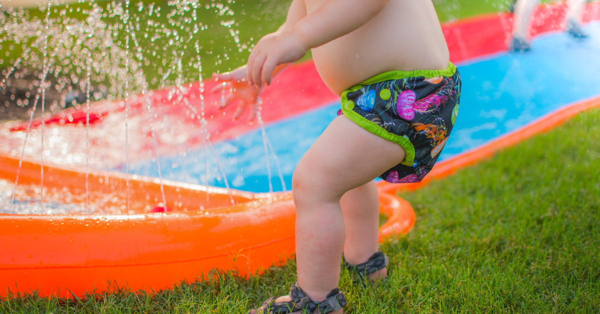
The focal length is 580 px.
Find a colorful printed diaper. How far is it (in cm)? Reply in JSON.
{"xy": [408, 114], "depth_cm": 78.8}
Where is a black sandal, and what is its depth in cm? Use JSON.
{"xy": [368, 266], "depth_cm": 99.1}
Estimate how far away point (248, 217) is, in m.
1.031
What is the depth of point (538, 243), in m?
1.074
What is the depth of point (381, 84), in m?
0.799
